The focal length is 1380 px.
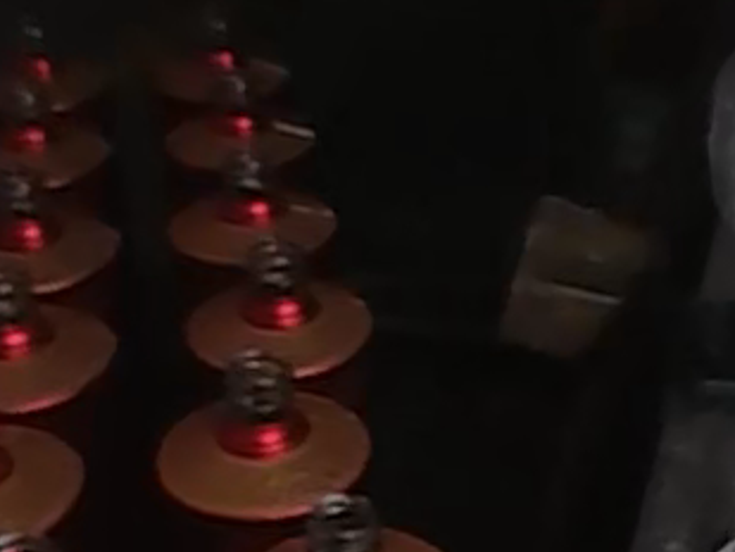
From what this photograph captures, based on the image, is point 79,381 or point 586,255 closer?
point 79,381

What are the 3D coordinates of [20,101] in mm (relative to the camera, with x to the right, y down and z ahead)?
(-198, -102, 851)

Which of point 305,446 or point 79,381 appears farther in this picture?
point 79,381

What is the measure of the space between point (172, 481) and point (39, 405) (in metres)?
0.095

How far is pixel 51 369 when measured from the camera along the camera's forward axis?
623 millimetres

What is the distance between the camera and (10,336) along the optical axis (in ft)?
2.044

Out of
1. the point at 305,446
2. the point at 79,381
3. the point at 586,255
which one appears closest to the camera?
the point at 305,446

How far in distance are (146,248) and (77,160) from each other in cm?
12.5

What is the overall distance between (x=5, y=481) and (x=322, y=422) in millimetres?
119

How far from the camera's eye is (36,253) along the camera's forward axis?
0.696 metres

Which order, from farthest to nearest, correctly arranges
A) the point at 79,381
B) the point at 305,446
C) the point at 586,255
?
the point at 586,255, the point at 79,381, the point at 305,446

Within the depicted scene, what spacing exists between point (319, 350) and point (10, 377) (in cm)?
12.8

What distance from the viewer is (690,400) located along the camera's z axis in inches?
24.99

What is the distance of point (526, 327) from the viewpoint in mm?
966

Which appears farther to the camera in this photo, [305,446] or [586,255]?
[586,255]

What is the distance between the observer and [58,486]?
0.549 m

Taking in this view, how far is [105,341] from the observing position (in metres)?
0.646

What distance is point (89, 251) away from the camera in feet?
2.345

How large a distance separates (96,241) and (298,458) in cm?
22.9

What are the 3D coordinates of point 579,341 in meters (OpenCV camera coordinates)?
(0.151, 0.047, 0.981)

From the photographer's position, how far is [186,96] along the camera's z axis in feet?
3.004

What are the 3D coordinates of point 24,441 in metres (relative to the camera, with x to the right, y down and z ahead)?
(-0.131, 0.065, 0.575)

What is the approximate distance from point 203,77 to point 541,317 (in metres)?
0.277
